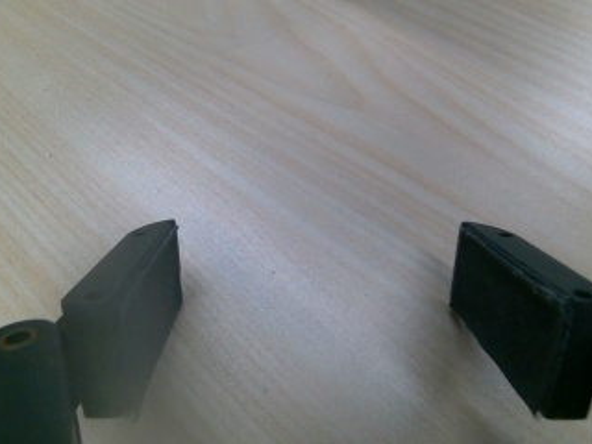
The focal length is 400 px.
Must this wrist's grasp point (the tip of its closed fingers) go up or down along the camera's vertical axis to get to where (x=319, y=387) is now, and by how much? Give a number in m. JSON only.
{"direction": "down", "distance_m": 0.033}

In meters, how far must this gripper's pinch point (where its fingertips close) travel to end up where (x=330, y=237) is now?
0.008

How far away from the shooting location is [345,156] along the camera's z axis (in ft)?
0.42

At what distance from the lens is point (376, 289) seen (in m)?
0.11

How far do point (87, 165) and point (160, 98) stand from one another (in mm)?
33

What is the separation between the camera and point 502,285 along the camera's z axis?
7.7cm

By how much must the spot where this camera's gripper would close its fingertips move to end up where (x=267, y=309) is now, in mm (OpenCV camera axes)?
(-13, 15, -5)

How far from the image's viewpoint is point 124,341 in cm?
6.5

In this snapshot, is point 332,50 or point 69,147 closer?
point 69,147

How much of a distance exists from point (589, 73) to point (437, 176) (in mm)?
77

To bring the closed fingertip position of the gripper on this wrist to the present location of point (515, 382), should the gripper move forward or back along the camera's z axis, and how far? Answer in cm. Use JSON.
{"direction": "back", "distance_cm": 3.7}

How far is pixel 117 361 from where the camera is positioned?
6.4cm

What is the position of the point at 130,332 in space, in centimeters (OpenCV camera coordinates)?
(-2.8, 1.9, 6.7)

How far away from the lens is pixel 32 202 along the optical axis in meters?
0.12

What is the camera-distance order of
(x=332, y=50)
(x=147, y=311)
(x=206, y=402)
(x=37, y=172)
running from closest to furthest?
1. (x=147, y=311)
2. (x=206, y=402)
3. (x=37, y=172)
4. (x=332, y=50)

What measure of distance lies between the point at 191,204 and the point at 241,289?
0.101ft

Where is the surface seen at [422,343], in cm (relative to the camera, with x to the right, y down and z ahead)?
(3.3, 3.2, 10.6)

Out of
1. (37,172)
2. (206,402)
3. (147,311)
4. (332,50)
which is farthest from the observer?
(332,50)

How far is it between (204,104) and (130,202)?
42 millimetres

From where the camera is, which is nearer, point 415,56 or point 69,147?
point 69,147

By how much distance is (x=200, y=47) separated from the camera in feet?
0.48

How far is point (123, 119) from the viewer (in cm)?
13.2

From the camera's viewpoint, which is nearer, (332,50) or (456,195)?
(456,195)

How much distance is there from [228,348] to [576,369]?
0.241ft

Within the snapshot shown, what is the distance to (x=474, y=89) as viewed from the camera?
14.4 centimetres

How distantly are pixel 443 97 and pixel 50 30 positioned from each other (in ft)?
0.48

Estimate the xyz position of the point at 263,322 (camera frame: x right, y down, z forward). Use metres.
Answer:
(-0.009, 0.027, 0.106)
